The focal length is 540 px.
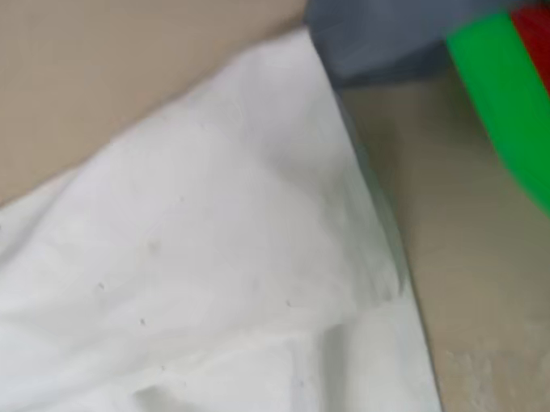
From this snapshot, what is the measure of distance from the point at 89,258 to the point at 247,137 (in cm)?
10.2

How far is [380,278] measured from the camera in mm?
231

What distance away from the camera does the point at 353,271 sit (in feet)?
0.752

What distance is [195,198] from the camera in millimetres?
254

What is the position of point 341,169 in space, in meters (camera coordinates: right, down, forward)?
(0.027, -0.013, 0.236)

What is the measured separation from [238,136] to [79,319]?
11.8cm

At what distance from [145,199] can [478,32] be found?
0.165 m

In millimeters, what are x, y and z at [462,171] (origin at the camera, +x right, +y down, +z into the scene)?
(80, -13, 249)

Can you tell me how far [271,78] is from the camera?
236 millimetres

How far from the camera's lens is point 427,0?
0.514ft

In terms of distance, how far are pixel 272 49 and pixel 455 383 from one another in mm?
150

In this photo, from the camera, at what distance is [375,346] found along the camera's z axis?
235 millimetres

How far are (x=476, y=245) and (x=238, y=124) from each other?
11.3cm

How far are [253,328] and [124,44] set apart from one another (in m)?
0.175

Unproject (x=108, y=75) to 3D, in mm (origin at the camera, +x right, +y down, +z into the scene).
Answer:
(-97, -69, 314)

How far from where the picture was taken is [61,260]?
0.893 ft

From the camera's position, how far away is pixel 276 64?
0.771ft

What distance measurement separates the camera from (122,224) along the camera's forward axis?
26.8cm

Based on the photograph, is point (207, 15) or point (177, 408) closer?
point (177, 408)
